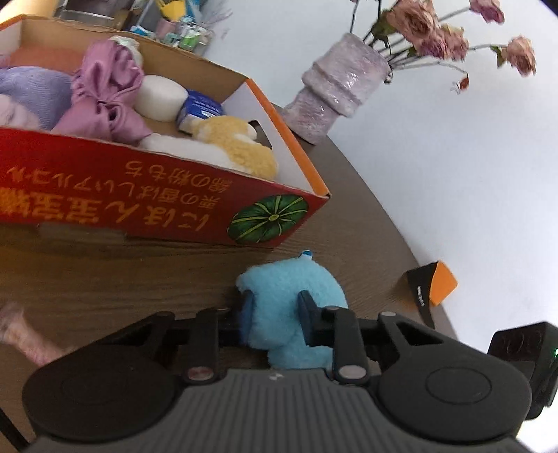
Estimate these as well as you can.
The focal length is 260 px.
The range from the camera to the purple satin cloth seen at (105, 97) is fourteen centimetres.
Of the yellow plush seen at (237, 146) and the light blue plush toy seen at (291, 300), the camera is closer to the light blue plush toy.
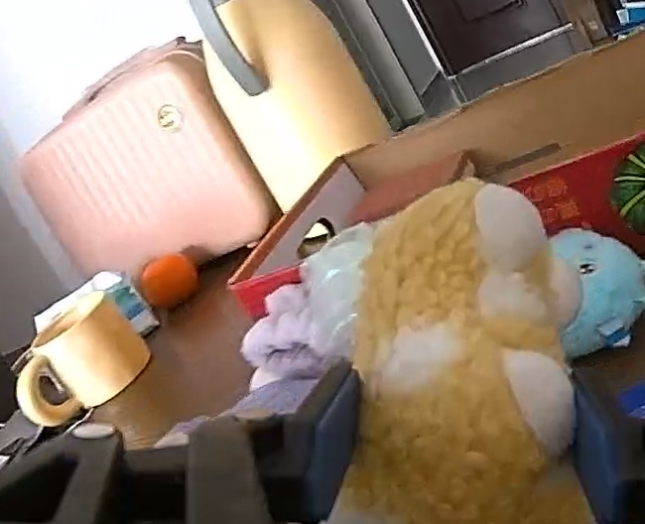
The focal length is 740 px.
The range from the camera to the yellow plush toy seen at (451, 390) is twelve centimetres.
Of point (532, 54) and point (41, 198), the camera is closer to point (41, 198).
